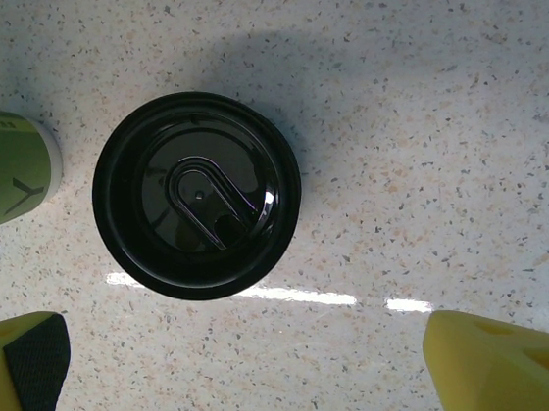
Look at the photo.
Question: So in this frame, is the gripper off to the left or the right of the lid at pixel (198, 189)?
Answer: right

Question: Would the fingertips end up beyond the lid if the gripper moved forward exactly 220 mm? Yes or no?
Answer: yes

